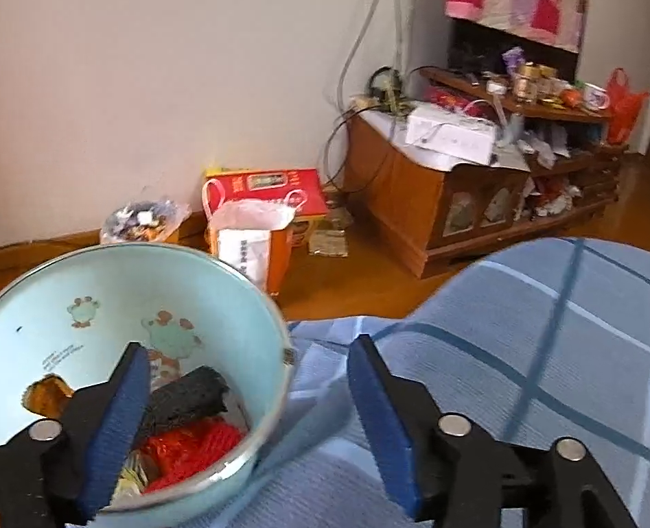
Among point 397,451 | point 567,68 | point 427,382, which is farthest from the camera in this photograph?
point 567,68

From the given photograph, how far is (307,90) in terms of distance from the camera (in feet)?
4.340

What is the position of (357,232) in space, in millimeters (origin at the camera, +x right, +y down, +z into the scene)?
(115, -109, 1499)

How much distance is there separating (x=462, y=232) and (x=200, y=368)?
1130mm

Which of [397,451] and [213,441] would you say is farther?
[213,441]

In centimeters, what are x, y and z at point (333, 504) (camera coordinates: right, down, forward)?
(0.8, 10.9, 17.1)

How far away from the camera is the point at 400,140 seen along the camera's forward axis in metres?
1.217

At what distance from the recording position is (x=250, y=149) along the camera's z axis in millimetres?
1348

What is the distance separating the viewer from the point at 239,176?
4.006ft

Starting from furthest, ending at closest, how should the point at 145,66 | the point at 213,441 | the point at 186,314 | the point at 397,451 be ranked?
the point at 145,66
the point at 186,314
the point at 213,441
the point at 397,451

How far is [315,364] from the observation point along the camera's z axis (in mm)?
496

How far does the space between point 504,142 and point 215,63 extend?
2.988ft

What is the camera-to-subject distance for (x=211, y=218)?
41.10 inches

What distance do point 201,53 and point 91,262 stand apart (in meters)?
1.020

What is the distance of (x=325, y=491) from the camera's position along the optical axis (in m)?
0.177

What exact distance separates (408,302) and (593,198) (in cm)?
130.6

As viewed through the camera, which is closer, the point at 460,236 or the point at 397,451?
the point at 397,451

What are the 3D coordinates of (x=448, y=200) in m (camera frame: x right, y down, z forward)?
(0.367, -0.179, 1.199)

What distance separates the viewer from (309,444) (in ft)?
0.774

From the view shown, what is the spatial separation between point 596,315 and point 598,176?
186.2 cm

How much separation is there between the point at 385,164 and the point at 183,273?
1.099 metres

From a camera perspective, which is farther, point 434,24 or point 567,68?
point 567,68

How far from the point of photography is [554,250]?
1.191 feet
